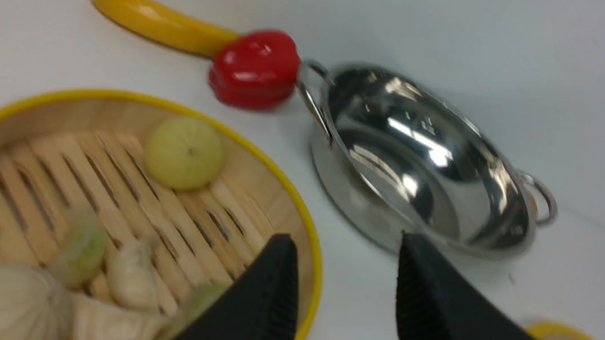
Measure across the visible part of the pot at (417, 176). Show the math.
Real span ≈ 25.4 cm
Edge pixels: (298, 75), (507, 256)
Apparent span = √((507 − 298)² + (256 − 75)²) = 276 px
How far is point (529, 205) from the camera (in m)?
0.566
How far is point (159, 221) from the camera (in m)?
0.337
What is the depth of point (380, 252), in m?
0.482
